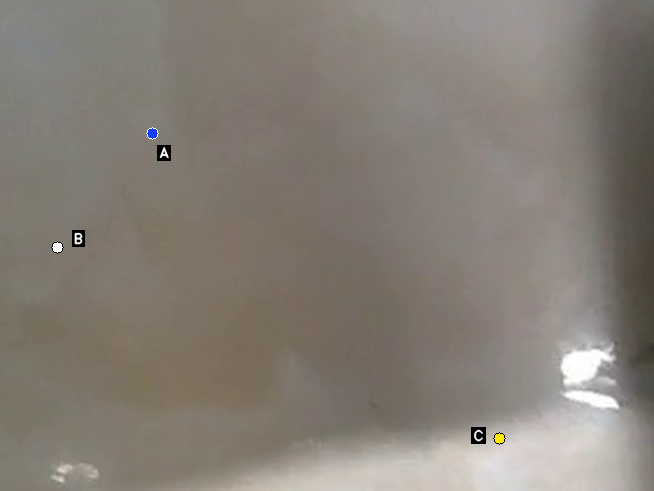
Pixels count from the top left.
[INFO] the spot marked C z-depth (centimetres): 11.4
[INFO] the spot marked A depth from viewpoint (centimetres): 10.0
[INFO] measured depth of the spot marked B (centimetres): 10.3
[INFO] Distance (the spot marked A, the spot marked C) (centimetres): 5.6
